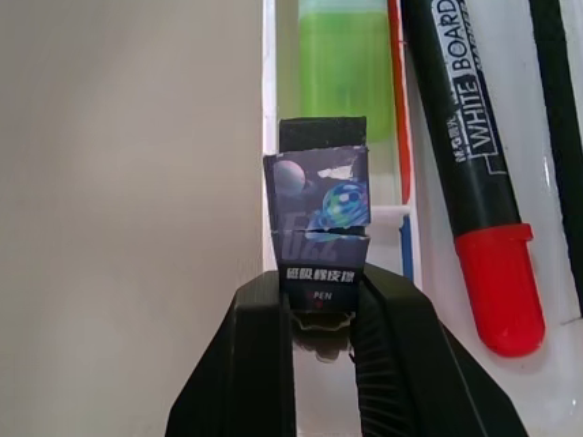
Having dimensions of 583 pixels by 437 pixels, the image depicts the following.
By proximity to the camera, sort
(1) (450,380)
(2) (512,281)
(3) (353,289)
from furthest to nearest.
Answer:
(2) (512,281), (3) (353,289), (1) (450,380)

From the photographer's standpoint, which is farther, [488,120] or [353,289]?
[488,120]

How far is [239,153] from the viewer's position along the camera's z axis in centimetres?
16.5

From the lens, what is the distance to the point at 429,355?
70mm

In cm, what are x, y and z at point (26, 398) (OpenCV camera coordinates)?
(-7.3, 5.0, 14.5)

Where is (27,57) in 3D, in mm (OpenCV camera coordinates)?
(-85, -52, 172)

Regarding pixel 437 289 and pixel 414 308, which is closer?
pixel 414 308

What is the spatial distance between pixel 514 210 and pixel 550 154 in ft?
0.099

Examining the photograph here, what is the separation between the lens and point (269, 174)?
0.089 meters

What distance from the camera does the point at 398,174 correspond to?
6.04 inches

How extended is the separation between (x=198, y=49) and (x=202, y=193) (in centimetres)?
4.8

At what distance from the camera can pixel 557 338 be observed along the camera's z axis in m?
0.148

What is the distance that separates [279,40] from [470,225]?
0.265 ft

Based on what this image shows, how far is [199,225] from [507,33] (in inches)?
4.44

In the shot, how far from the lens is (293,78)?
6.54 inches

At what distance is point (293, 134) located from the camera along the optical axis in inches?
3.59

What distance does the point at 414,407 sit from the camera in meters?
0.063

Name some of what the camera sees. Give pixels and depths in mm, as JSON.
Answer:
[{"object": "small dark pen", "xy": [466, 108], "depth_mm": 149}]
